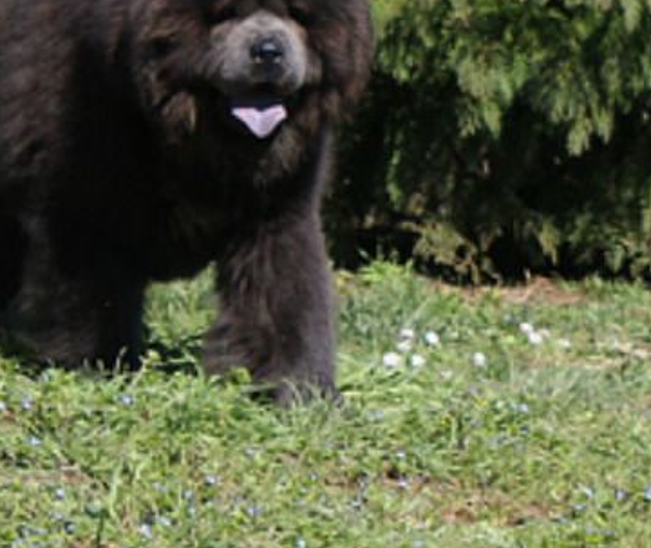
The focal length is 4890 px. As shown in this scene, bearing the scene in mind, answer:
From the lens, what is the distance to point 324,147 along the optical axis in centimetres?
1652

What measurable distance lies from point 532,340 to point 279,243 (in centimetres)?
416

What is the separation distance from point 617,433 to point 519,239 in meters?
8.70

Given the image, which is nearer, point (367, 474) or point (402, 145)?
point (367, 474)

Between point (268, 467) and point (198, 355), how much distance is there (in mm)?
3207

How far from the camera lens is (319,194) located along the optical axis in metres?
16.7

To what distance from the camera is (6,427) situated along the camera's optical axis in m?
14.7

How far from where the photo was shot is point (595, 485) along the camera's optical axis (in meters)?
14.5

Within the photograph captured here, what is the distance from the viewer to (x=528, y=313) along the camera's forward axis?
22097 mm

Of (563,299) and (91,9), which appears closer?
(91,9)

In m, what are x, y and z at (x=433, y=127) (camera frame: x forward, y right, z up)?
(24.11, 0.53, 0.72)

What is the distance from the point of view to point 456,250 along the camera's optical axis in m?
24.6

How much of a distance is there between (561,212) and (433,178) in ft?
2.98

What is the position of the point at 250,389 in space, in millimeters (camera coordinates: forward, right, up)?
(15844, -243, -375)

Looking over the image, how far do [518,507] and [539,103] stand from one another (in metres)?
8.98

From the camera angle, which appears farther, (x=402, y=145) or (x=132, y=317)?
(x=402, y=145)

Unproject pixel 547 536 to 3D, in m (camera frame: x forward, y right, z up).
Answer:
(13.41, 0.60, -0.72)

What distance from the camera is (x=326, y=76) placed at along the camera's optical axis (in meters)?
16.0

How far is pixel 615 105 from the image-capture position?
78.0 feet

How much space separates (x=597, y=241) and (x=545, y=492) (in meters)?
9.94

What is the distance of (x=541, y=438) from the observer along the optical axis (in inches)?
612
